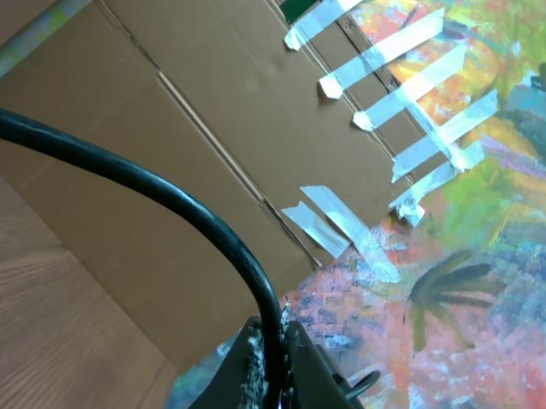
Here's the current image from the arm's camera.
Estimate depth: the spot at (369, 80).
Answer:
0.865 m
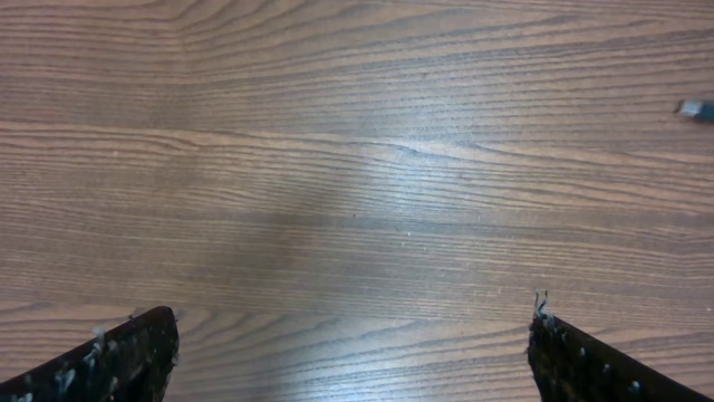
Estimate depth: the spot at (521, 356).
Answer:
0.333 m
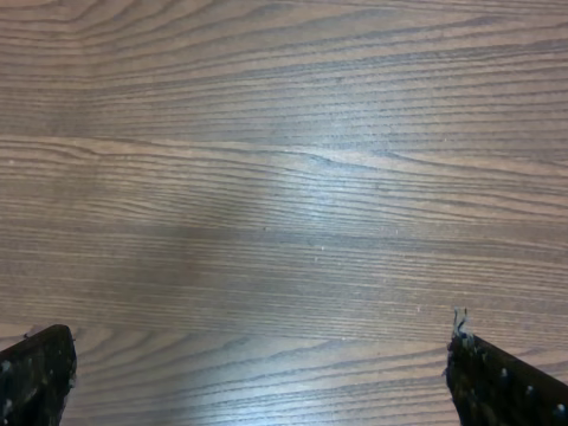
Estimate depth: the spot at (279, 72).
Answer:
0.322 m
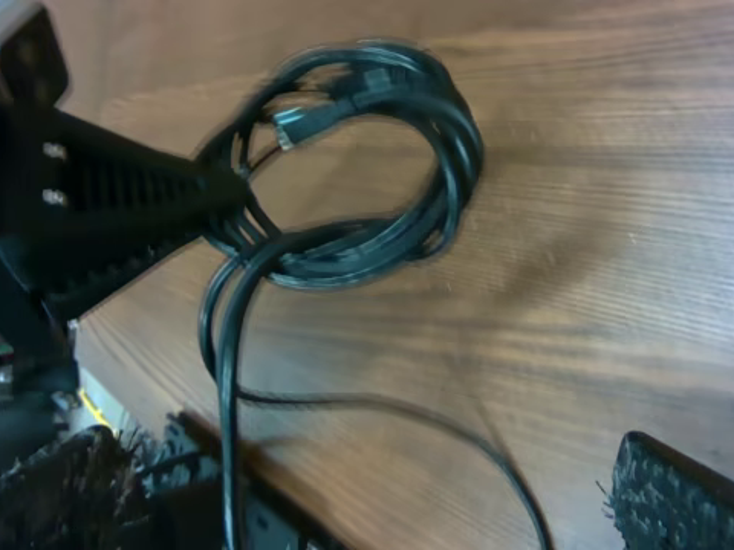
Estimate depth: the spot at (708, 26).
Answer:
0.220 m
